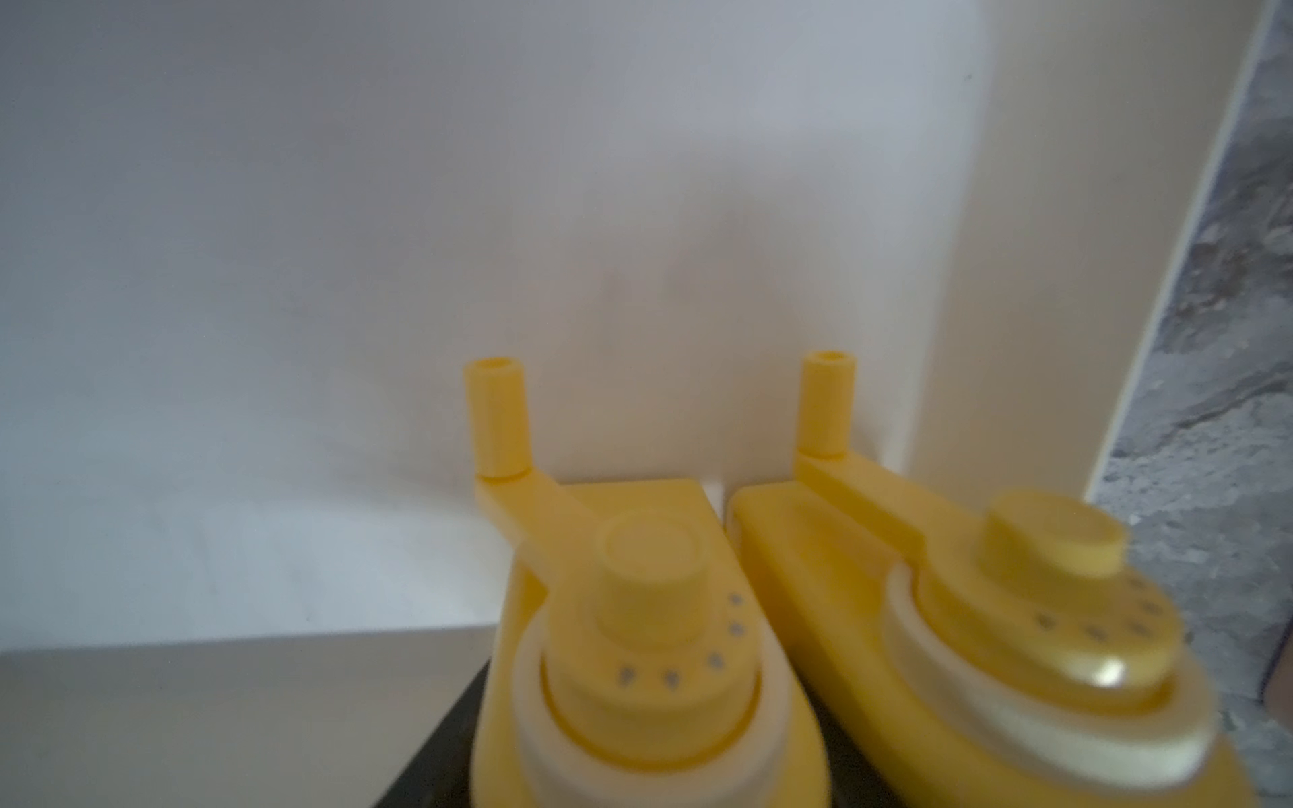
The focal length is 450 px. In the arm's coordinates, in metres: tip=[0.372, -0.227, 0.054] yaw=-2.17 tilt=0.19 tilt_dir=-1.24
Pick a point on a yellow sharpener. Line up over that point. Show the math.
Yellow sharpener: at (1003, 668)
Where the gripper would land: (621, 564)
Offset right in the picture ~ 0.042 m
Offset up in the picture ~ 0.033 m, ignoring height (the point only appears below the landing spot because of the viewpoint)
Picture right, in the arm's axes = (cos(yaw), sin(yaw)) = (cos(-2.17), sin(-2.17)) = (-0.564, -0.826)
Picture up, in the arm's axes = (-sin(yaw), cos(yaw)) = (0.826, -0.564)
Move = offset right * picture right + offset up * picture up = 0.042 * (-0.564, -0.826) + 0.033 * (0.826, -0.564) = (0.004, -0.053) m
Goal = tip + move = (0.372, -0.227) + (0.004, -0.053) = (0.376, -0.280) m
Distance to move = sqrt(0.004**2 + (-0.053)**2) = 0.053 m
Lined up to begin with (within 0.02 m)? 0.053 >= 0.02, so no
